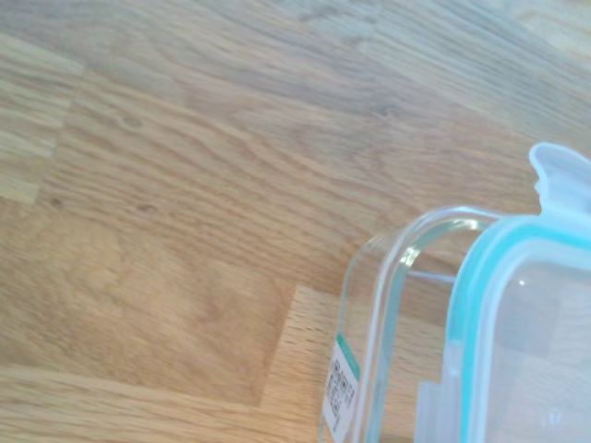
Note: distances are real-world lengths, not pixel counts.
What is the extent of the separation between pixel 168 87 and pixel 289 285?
0.088 metres

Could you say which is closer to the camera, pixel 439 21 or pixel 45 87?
pixel 45 87

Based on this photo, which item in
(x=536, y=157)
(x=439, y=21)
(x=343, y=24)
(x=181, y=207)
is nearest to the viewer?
(x=181, y=207)

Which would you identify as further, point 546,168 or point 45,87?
point 546,168

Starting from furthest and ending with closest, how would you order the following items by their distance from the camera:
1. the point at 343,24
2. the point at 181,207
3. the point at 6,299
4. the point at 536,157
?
the point at 536,157, the point at 343,24, the point at 181,207, the point at 6,299

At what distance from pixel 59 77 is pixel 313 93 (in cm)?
9.4

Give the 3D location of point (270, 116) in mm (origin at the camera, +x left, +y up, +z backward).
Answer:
(13, 42, -216)

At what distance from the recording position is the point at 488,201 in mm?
266

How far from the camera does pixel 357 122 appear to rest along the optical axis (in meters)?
0.234

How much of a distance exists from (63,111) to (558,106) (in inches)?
9.18

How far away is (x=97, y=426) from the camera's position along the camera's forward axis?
19.1cm

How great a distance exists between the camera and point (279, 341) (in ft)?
0.722

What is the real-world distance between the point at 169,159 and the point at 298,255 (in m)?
0.063

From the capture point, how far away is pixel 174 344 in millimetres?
202

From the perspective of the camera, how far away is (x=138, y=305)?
0.196 meters

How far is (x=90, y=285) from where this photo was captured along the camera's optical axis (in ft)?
0.619

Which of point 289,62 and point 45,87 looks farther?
point 289,62

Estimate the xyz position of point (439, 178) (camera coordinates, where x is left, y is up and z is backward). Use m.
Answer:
(-0.062, 0.021, -0.253)

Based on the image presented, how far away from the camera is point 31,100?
180mm

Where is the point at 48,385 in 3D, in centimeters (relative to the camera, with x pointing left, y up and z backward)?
(8.4, -5.3, -18.4)

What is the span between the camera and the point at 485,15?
0.262m

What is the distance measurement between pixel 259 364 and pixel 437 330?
87 mm

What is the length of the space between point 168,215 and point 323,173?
0.066 m
